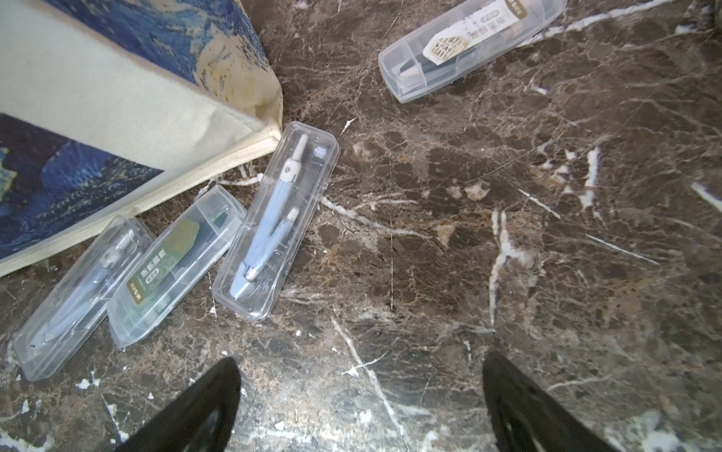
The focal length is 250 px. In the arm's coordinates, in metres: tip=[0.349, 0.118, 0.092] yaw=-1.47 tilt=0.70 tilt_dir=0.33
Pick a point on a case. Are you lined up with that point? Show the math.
Case: at (264, 248)
Where the gripper would land if it went straight down: (383, 331)
Offset right in the image ~ -0.085 m
Offset up in the image ~ 0.052 m
Image right, in the arm's axes = (cos(yaw), sin(yaw)) = (cos(-1.47), sin(-1.47)) = (0.101, -0.995)
Image up, in the arm's axes = (-sin(yaw), cos(yaw)) = (0.995, 0.101)
Move = offset right * image right + offset up * image up = -0.085 * (0.101, -0.995) + 0.052 * (0.995, 0.101) = (0.043, 0.090) m
New position = tip + move = (0.349, 0.118) + (0.043, 0.090) = (0.392, 0.208) m
Distance to move = sqrt(0.043**2 + 0.090**2) = 0.100 m
Lined up (within 0.02 m)? 0.100 >= 0.02, so no
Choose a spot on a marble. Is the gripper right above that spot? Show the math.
Marble: at (495, 182)
Where the gripper would land if it went straight down: (383, 331)
Offset right in the image ~ 0.079 m
Offset up in the image ~ 0.095 m
Image right, in the arm's axes = (cos(yaw), sin(yaw)) = (cos(-1.47), sin(-1.47)) = (0.101, -0.995)
Image up, in the arm's axes = (-sin(yaw), cos(yaw)) = (0.995, 0.101)
Move = offset right * image right + offset up * image up = 0.079 * (0.101, -0.995) + 0.095 * (0.995, 0.101) = (0.103, -0.069) m
New position = tip + move = (0.349, 0.118) + (0.103, -0.069) = (0.452, 0.049) m
Distance to move = sqrt(0.103**2 + (-0.069)**2) = 0.124 m
Lined up (within 0.02 m)? 0.124 >= 0.02, so no
